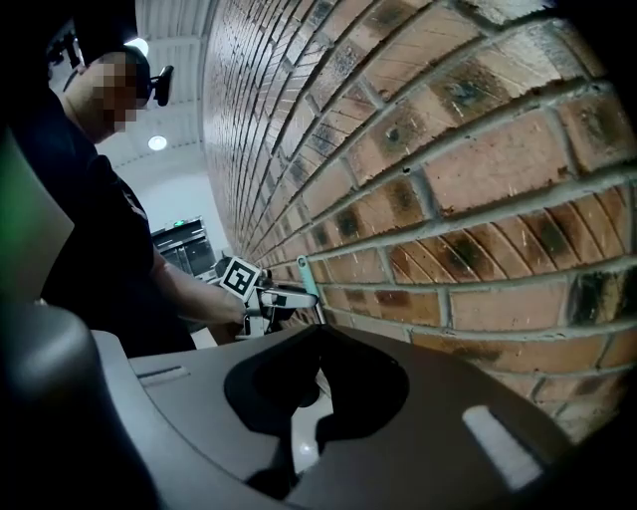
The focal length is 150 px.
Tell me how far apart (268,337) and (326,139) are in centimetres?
22.2

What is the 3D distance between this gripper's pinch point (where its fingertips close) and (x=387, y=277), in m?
0.118

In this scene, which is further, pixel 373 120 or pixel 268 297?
pixel 268 297

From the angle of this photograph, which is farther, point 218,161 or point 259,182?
point 218,161

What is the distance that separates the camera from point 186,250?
354.7 centimetres

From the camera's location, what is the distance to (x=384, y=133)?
0.381ft

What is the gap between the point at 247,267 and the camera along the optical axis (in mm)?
268

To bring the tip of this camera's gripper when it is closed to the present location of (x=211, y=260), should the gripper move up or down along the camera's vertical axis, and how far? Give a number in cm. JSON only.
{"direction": "down", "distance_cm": 17.9}

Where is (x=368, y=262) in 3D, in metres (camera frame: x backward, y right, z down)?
(-0.194, 0.064, 0.013)

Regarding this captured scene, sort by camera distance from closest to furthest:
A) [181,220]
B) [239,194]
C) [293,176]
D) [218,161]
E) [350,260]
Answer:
[350,260] < [293,176] < [239,194] < [218,161] < [181,220]

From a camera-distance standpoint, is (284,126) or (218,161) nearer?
(284,126)

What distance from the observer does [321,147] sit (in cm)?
18.4

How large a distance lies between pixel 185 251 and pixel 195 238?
0.485 m

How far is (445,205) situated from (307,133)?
209 mm

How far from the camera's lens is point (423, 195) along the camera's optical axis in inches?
4.48

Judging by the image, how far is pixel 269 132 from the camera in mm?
272

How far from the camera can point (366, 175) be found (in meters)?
0.151

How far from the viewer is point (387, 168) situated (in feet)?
0.426

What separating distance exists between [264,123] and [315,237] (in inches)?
11.83

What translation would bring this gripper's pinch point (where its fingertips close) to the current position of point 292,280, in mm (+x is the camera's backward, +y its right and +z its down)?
(-362, -83, 36)

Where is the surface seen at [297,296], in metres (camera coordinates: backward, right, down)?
(-0.294, -0.047, 0.088)

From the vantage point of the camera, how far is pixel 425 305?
14.5cm

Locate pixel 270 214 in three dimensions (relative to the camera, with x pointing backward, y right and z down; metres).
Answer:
(-0.416, -0.145, -0.110)

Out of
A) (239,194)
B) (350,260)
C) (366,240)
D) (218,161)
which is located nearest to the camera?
(366,240)

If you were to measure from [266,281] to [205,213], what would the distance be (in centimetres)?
508.8

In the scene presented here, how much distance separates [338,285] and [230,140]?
2.639 feet

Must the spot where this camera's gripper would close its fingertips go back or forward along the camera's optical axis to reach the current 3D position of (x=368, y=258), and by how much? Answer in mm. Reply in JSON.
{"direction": "forward", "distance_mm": 86}
